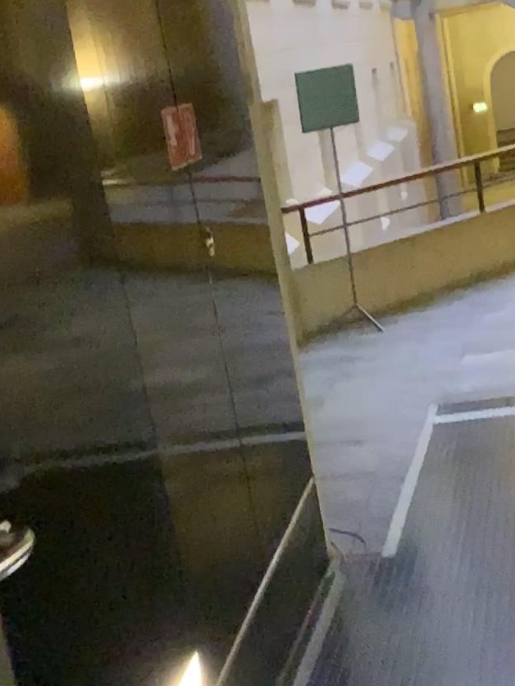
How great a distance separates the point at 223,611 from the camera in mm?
3272

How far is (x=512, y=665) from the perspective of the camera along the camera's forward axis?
3.42 m

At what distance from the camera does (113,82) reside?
128 inches

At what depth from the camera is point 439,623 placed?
12.4 feet

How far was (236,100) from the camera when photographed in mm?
4247
